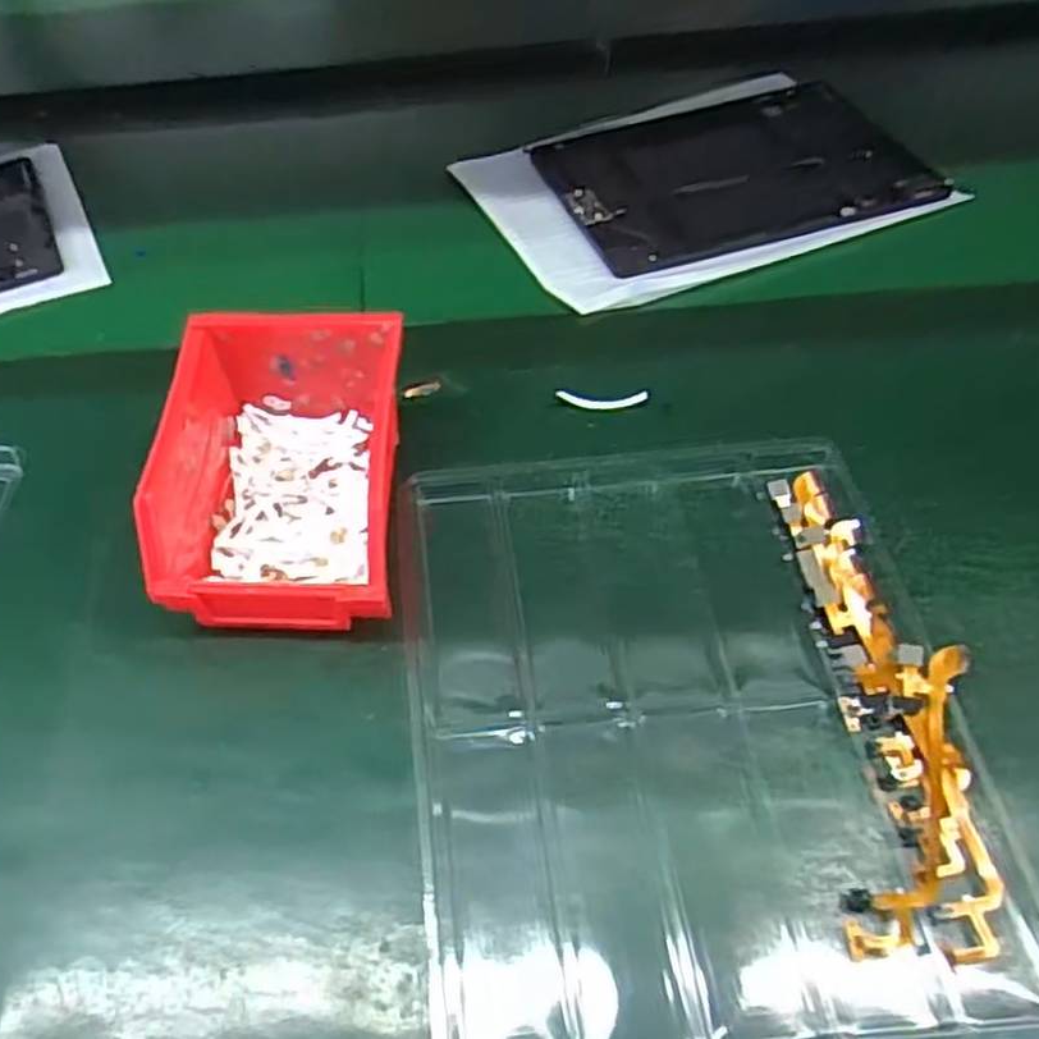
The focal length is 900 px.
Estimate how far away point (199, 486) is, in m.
0.39
